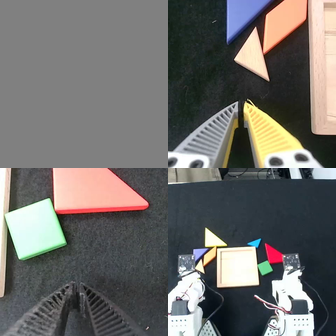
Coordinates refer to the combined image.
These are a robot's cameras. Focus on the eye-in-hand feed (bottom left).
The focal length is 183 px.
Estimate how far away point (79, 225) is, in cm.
15.0
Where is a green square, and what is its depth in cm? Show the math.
Position in the image: (34, 228)
Edges: (26, 206), (43, 253)
Size in the image = √((43 - 26)² + (253 - 206)²) = 50 px
True size ≈ 4.0 cm
Depth = focal length × true size / size in the image = 183 × 4.0 / 50 = 14.6 cm
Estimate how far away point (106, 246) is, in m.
0.149
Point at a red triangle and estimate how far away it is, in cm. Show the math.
Position in the image: (90, 189)
Edges: (53, 191), (132, 188)
Size in the image = √((132 - 53)² + (191 - 188)²) = 79 px
True size ≈ 6.4 cm
Depth = focal length × true size / size in the image = 183 × 6.4 / 79 = 14.8 cm
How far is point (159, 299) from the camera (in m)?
0.145
